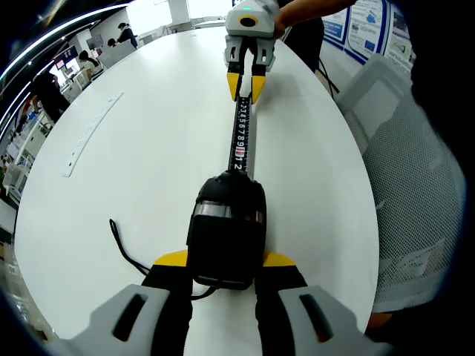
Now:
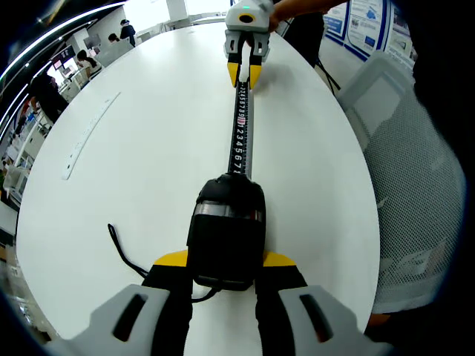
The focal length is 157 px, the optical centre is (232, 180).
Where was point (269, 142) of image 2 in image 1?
[269, 144]
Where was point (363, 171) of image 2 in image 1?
[362, 173]
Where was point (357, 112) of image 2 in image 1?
[356, 115]
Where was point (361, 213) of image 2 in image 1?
[360, 214]
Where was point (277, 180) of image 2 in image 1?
[277, 181]
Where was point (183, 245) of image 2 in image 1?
[183, 244]
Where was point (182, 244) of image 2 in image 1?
[182, 243]
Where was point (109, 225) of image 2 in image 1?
[110, 220]
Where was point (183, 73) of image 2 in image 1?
[185, 75]
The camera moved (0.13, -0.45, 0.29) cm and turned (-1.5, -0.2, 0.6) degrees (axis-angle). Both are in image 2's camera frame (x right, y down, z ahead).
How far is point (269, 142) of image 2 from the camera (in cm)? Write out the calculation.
In image 1: (269, 144)
Lens distortion: small
With the camera's turn undone = (269, 144) rotated by (1.5, 0.2, -0.6) degrees = (269, 139)
Disparity in y = 139 − 142 = -3 px, too small to triangulate
Depth ≈ 20.7 cm
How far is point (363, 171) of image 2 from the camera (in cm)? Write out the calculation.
In image 1: (362, 173)
Lens distortion: too large to triangulate
Depth ≈ 18.3 cm
